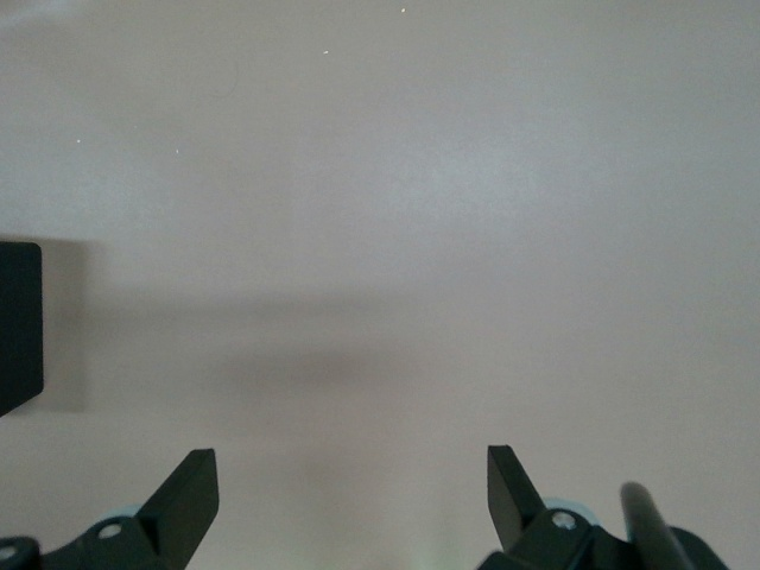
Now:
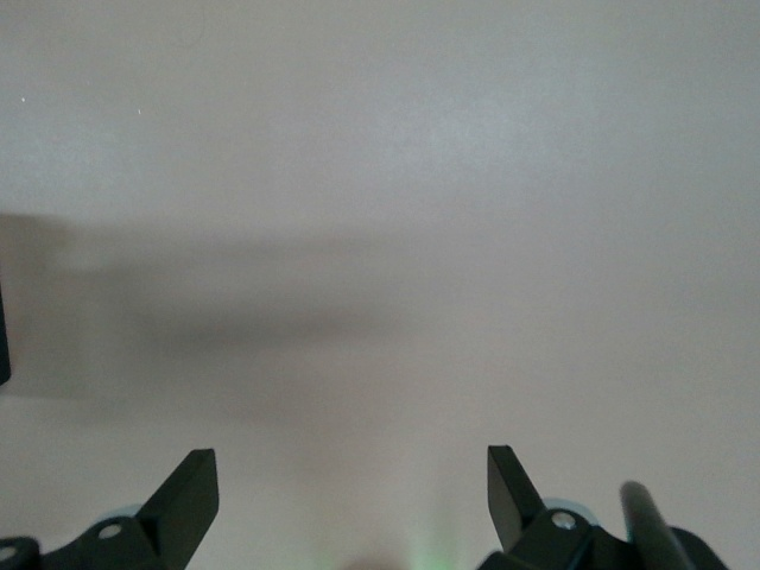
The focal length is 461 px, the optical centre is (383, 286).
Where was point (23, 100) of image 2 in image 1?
[78, 141]
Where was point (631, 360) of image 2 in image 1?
[621, 378]
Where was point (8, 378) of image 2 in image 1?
[41, 390]
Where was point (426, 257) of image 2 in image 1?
[430, 280]
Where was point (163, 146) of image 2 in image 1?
[196, 181]
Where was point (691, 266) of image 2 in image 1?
[672, 290]
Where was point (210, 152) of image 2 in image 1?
[238, 186]
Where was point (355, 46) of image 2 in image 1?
[367, 97]
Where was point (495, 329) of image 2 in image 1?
[494, 348]
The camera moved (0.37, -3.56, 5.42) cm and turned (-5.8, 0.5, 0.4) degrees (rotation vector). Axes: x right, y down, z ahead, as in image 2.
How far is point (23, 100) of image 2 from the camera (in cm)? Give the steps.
In image 1: (78, 141)
Lens distortion: small
With the camera's turn undone = (78, 141) rotated by (5.8, -0.5, -0.4) degrees = (59, 89)
Disparity in x = 59 - 23 = 36 px
Pixels from centre = 59 - 383 = -324 px
Depth = (focal length · move right - pixels from centre · move ahead) / disparity = (461 · 0.37 - (-324) · 5.42) / 36 = (170.57 - (-1756.08)) / 36 = 1926.65 / 36 = 53.5 cm
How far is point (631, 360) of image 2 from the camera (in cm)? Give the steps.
In image 1: (621, 378)
Lens distortion: small
With the camera's turn undone = (621, 378) rotated by (5.8, -0.5, -0.4) degrees = (613, 328)
Disparity in y = 328 - 360 = -32 px
Pixels from centre = 328 - 286 = 42 px
Depth = (focal length · move down - pixels from centre · move ahead) / disparity = (461 · (-3.56) - 42 · 5.42) / (-32) = (-1641.16 - 227.64) / (-32) = -1868.8 / (-32) = 58.4 cm
